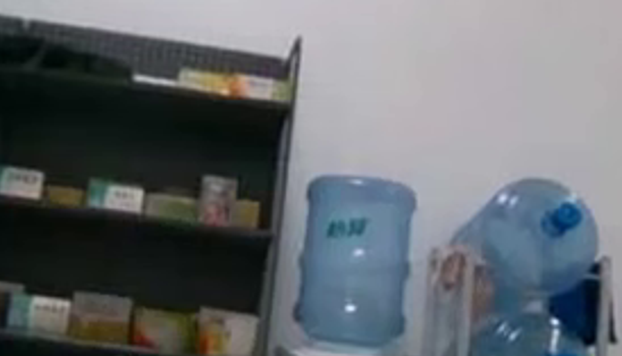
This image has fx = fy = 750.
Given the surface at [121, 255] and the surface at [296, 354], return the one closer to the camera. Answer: surface at [296, 354]
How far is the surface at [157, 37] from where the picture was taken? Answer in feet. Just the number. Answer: 6.7
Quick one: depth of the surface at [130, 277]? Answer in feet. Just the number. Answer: 6.4
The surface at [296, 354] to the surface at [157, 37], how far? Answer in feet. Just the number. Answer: 3.1
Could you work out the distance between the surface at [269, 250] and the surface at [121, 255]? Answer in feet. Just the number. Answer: 1.3
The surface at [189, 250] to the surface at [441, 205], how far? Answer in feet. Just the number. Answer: 2.4
